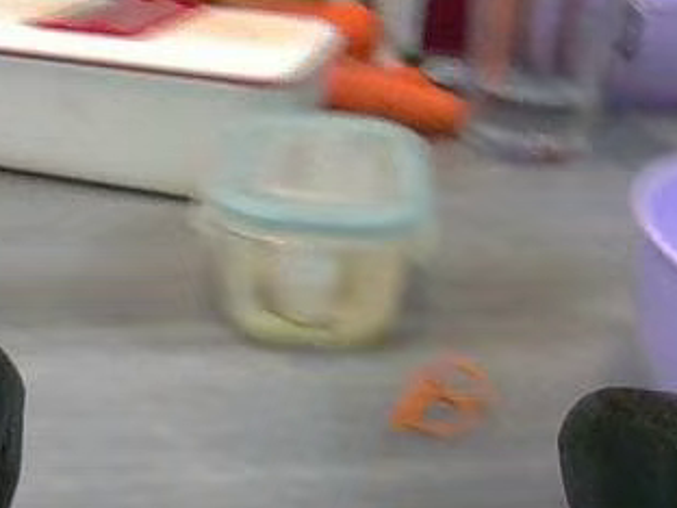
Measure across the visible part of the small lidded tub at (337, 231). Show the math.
Real size: about 6.7 cm
Opposite edges: (198, 231), (432, 231)
Apparent size = 432 - 198 = 234 px
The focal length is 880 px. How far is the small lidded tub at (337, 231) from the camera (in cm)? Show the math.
Distance from the camera = focal length * real size / apparent size = 880 * 6.7 / 234 = 25.2 cm
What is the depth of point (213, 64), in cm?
32.5
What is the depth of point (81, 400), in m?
0.24
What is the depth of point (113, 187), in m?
0.37
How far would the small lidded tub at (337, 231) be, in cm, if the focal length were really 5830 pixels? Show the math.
Distance from the camera = focal length * real size / apparent size = 5830 * 6.7 / 234 = 166.9 cm
